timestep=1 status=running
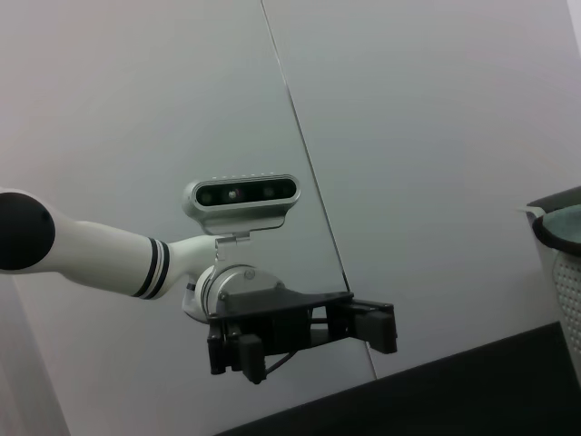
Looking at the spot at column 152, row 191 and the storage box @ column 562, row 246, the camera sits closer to the storage box @ column 562, row 246.
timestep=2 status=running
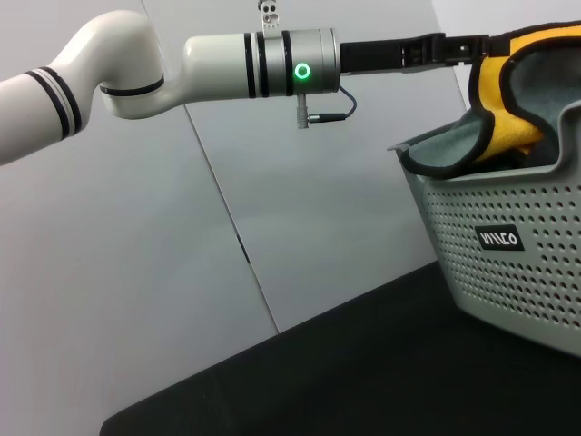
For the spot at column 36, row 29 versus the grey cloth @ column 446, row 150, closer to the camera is the grey cloth @ column 446, row 150.
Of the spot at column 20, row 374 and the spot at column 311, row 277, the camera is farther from the spot at column 311, row 277.
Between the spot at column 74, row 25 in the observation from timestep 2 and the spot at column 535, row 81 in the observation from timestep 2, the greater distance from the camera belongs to the spot at column 74, row 25 in the observation from timestep 2.
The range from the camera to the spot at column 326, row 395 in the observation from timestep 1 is seventy-four centimetres.
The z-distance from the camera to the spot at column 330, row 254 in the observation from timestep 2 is eighty centimetres.
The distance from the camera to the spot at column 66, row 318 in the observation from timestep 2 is seventy centimetres.
